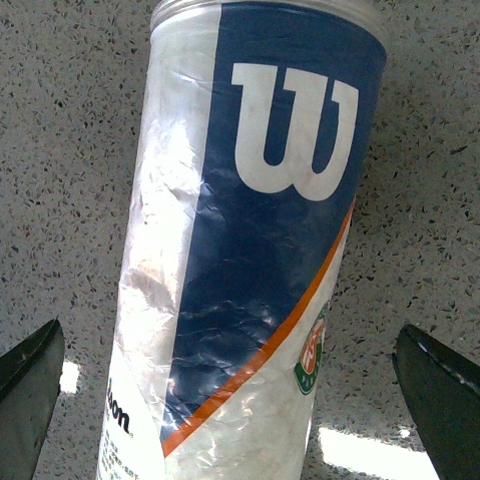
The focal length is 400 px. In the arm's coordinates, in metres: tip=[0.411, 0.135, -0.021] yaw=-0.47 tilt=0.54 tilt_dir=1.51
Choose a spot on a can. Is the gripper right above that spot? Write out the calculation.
Can: pixel (250, 251)
Spot straight below the gripper: (221, 333)
Gap right in the image ≈ 0.006 m
Gap up in the image ≈ 0.021 m
Image right, in the arm's axes = (cos(yaw), sin(yaw)) = (cos(-0.47), sin(-0.47)) = (0.892, -0.453)
Image up, in the arm's axes = (-sin(yaw), cos(yaw)) = (0.453, 0.892)
Move = gap right × image right + gap up × image up = 0.006 × (0.892, -0.453) + 0.021 × (0.453, 0.892) = (0.015, 0.016) m
Goal = tip + move = (0.411, 0.135) + (0.015, 0.016) = (0.426, 0.151) m
Distance to move = √(0.015² + 0.016²) = 0.022 m
Lined up (within 0.02 m)? 0.022 ≥ 0.02, so no
